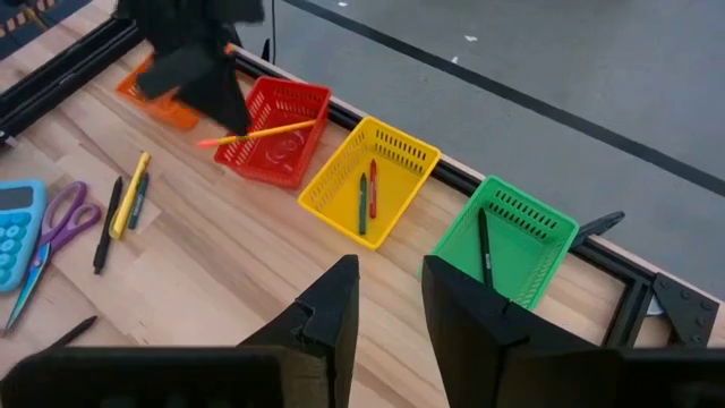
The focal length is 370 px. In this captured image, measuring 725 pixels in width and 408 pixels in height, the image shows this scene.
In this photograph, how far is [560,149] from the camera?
4.762 ft

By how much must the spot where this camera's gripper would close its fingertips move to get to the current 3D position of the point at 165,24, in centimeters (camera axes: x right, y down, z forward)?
(-17.6, -17.4, 20.1)

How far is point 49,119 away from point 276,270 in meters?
0.491

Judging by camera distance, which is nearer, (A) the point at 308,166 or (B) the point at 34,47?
(A) the point at 308,166

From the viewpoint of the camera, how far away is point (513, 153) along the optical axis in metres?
1.452

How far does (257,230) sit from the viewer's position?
48.3 cm

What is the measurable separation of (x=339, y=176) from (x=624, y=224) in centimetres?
126.4

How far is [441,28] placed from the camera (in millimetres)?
1812

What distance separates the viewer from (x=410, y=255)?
0.455 meters

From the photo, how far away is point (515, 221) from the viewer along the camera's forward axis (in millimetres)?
452

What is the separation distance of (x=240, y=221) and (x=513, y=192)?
34.6cm

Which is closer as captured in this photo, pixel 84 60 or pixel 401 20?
pixel 84 60

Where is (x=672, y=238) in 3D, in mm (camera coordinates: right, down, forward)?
(1085, 111, 1261)

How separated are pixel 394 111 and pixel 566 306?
50.54 inches

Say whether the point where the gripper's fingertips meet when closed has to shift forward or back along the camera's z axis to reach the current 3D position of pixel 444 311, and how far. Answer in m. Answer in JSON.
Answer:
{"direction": "back", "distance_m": 0.023}

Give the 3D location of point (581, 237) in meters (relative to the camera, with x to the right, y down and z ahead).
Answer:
(0.259, 0.036, 0.426)

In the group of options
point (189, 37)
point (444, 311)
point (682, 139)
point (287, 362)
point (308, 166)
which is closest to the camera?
point (287, 362)

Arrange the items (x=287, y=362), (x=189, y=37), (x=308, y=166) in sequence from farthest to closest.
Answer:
(x=308, y=166) → (x=189, y=37) → (x=287, y=362)

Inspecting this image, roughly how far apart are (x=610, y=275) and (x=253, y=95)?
52.2 cm

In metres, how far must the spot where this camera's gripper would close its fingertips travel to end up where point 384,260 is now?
0.349

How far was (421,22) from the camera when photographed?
1.841 m

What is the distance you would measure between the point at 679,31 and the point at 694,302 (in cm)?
197.3

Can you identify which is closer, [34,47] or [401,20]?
[34,47]

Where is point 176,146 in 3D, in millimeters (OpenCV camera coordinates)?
(-280, -91, 557)

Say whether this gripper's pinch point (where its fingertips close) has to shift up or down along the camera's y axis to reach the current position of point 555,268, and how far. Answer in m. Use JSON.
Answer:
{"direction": "down", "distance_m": 0.046}

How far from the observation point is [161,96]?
281 millimetres

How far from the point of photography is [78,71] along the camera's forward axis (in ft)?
2.074
